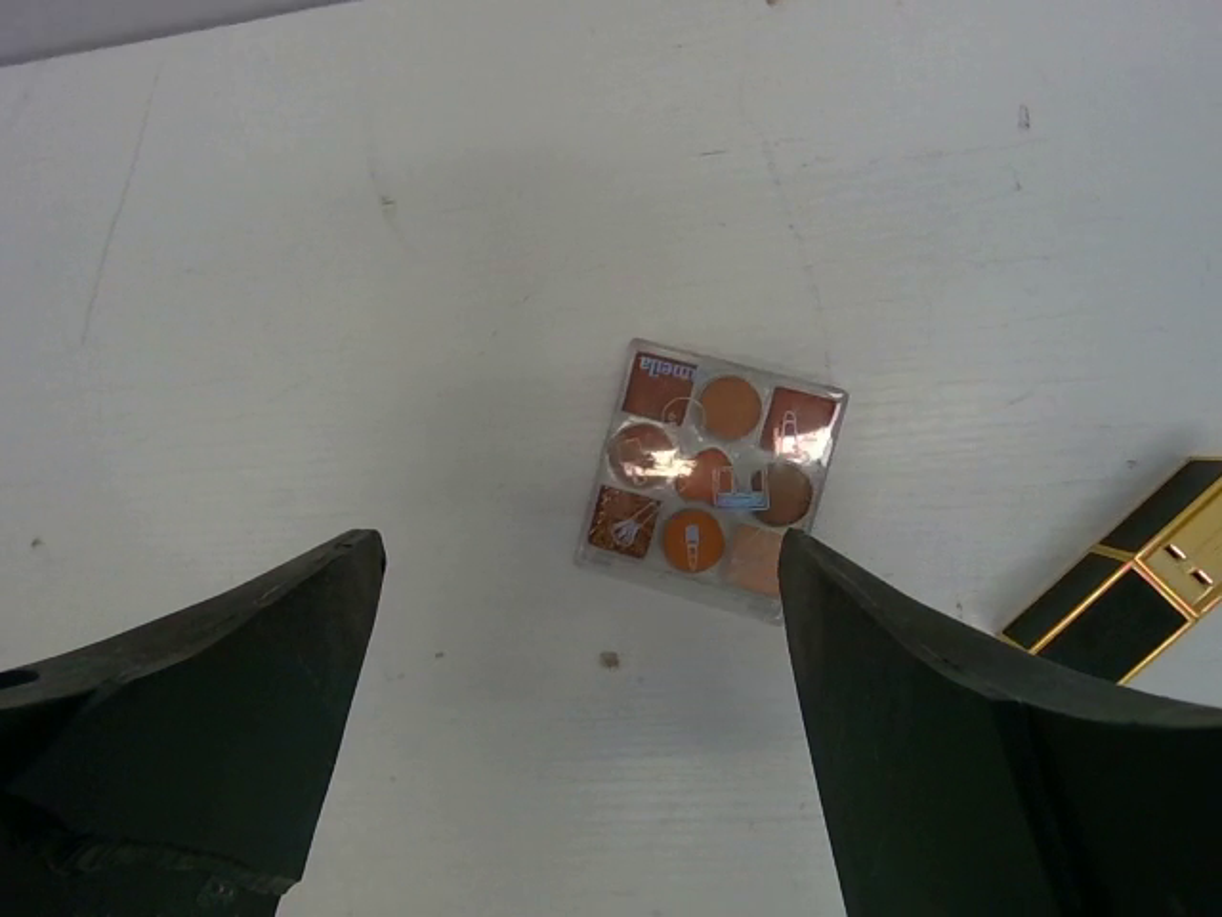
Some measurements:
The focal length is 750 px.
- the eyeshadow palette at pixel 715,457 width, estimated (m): 0.06
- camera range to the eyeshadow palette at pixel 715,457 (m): 0.22
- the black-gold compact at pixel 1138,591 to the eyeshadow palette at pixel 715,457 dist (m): 0.11
